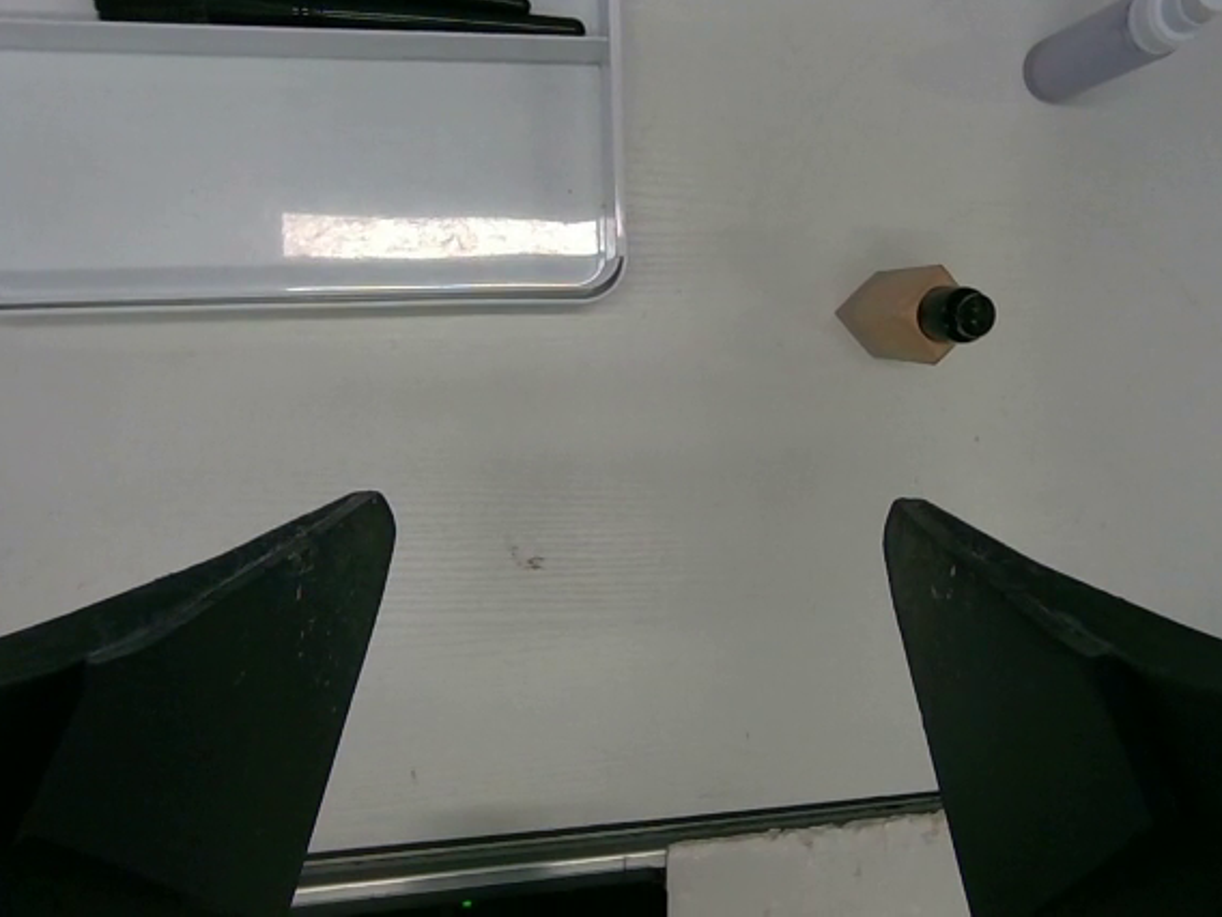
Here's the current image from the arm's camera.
how far and which way, in camera directions (left/right, up/down, forward/back), is the white tray @ <313, 283> from the black cap @ <969, 315>? -> left 10.6 in, then up 0.7 in, then forward 1.5 in
Does the black cap @ <969, 315> measure wider than 2 in? Answer yes or no. -> no
